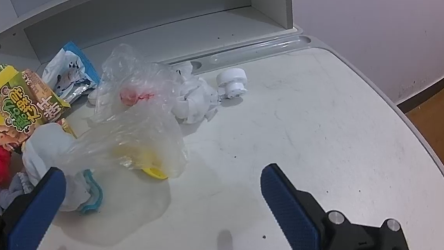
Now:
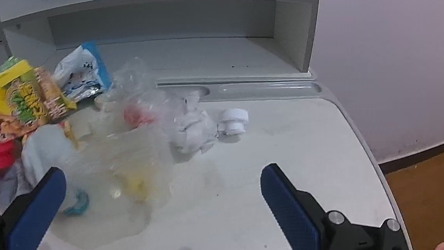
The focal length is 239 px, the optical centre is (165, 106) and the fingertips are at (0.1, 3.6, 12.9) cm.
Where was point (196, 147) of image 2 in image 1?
[201, 115]
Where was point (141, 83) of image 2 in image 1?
[131, 67]
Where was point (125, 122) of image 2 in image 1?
[122, 104]
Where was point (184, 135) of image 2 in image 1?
[186, 103]
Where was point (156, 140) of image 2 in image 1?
[158, 114]
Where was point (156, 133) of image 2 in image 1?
[157, 106]
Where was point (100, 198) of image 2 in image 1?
[114, 188]
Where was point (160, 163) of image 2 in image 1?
[168, 137]
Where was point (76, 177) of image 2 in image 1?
[82, 165]
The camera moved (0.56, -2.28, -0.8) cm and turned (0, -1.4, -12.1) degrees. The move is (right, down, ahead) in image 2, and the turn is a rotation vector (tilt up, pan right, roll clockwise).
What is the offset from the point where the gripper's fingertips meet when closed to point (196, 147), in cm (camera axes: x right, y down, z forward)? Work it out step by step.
Match in image 1: (201, 115)
Lens distortion: small
Corrected for the turn = (201, 115) rotated by (0, 1.4, 12.1) degrees = (204, 123)
Shift in y = 123 - 147 = -24 px
Pixels from centre = 123 - 106 = 17 px
Depth = (focal length * move down - pixels from centre * move ahead) / shift = (239 * (-2.28) - 17 * (-0.8)) / (-24) = (-544.92 - (-13.6)) / (-24) = -531.32 / (-24) = 22.1 cm
Right of the camera = (x - centre x) * depth / focal length = (196 - 165) * 22.1 / 239 = 2.9 cm
Down from the camera = (y - centre y) * depth / focal length = (147 - 106) * 22.1 / 239 = 3.8 cm
Offset = (right, down, depth) - fingertips = (2.9, 3.8, 22.1) - (0.1, 3.6, 12.9) = (2.8, 0.2, 9.2) cm
Is that point where the fingertips would close? no
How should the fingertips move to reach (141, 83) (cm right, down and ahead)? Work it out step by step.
Match in image 1: (131, 67)
Lens distortion: small
Corrected for the turn = (131, 67) rotated by (0, 1.4, 12.1) degrees = (146, 61)
Shift in y = 61 - 83 = -22 px
Pixels from centre = 61 - 106 = -45 px
Depth = (focal length * move down - pixels from centre * move ahead) / shift = (239 * (-2.28) - (-45) * (-0.8)) / (-22) = (-544.92 - 36) / (-22) = -580.92 / (-22) = 26.4 cm
Right of the camera = (x - centre x) * depth / focal length = (141 - 165) * 26.4 / 239 = -2.7 cm
Down from the camera = (y - centre y) * depth / focal length = (83 - 106) * 26.4 / 239 = -2.5 cm
Offset = (right, down, depth) - fingertips = (-2.7, -2.5, 26.4) - (0.1, 3.6, 12.9) = (-2.8, -6.1, 13.5) cm
Is that point where the fingertips would close? no
